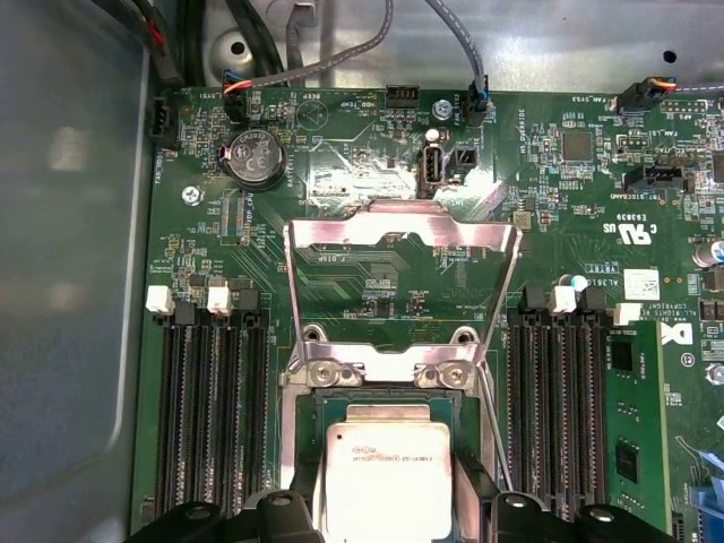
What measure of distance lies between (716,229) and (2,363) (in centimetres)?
23.1

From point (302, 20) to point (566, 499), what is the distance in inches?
8.49

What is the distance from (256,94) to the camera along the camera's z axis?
6.81 inches

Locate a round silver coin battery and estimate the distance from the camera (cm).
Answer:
[255, 156], 16.5 cm

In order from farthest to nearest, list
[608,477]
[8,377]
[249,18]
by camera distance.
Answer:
1. [249,18]
2. [608,477]
3. [8,377]

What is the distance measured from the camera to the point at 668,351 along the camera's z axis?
0.535 ft

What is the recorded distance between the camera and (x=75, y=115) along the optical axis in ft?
0.420

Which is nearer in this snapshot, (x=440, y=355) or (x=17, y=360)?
(x=17, y=360)

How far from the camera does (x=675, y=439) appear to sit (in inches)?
6.29

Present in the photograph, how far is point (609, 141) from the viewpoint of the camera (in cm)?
17.1

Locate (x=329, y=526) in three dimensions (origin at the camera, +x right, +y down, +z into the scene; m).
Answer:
(-0.011, 0.082, 0.145)

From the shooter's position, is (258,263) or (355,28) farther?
(355,28)

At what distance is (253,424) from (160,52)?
0.137m

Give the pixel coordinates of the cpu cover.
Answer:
[396,226]

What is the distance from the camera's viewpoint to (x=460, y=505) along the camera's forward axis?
0.128 meters

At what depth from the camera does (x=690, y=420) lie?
160 mm

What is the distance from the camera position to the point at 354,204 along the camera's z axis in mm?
169

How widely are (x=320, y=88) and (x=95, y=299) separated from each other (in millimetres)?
110

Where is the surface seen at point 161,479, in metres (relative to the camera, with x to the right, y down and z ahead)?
(-0.071, 0.072, 0.157)

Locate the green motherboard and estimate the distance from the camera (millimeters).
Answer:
(373, 136), 171 millimeters
